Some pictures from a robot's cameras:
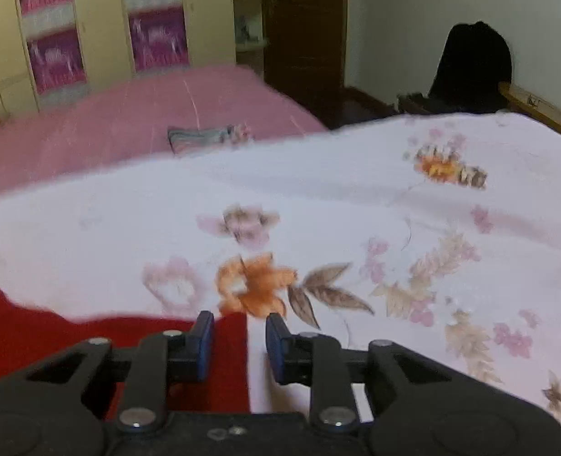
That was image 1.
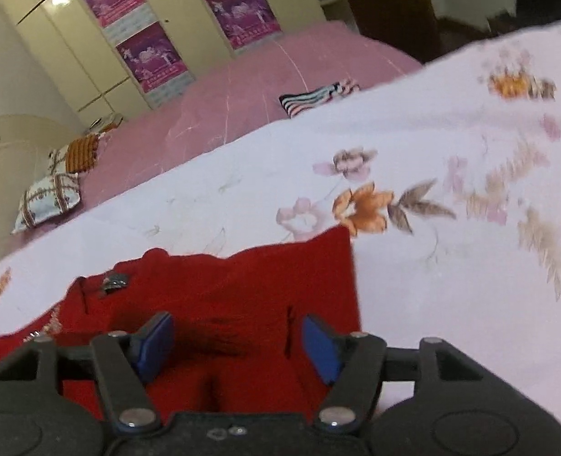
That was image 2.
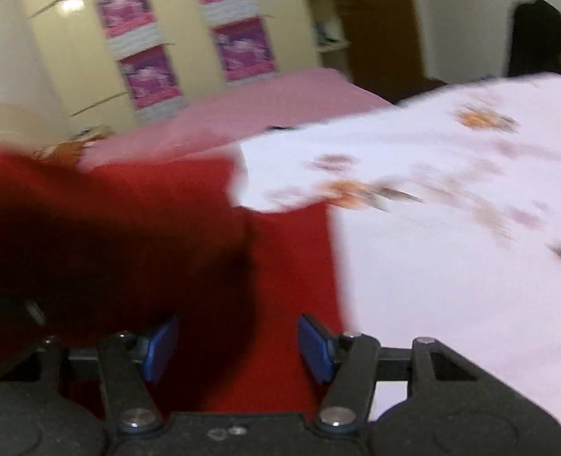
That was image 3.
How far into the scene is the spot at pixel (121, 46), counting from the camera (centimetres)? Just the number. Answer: 206
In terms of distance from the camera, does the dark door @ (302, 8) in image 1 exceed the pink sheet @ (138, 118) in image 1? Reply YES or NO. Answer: YES
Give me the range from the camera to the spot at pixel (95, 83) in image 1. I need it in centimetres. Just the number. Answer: 196
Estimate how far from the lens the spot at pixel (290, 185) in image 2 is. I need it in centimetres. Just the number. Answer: 33
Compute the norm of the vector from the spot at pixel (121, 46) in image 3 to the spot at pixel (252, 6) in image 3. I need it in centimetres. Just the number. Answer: 101
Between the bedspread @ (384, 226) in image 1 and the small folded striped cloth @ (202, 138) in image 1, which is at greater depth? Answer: small folded striped cloth
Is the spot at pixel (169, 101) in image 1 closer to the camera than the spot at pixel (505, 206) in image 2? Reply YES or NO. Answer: NO
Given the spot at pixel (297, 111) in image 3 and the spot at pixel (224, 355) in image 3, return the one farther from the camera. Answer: spot at pixel (297, 111) in image 3
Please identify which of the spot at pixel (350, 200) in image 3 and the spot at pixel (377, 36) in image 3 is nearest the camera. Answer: spot at pixel (350, 200) in image 3
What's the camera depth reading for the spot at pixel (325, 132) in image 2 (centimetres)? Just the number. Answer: 37
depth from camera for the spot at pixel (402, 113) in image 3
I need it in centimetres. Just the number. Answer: 45
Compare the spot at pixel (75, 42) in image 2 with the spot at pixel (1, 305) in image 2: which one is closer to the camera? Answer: spot at pixel (1, 305) in image 2
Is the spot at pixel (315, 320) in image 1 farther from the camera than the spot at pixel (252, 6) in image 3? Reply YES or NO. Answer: NO
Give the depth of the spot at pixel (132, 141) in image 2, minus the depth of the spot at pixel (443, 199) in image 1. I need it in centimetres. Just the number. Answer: 134
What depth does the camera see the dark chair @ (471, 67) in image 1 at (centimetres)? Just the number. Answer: 165
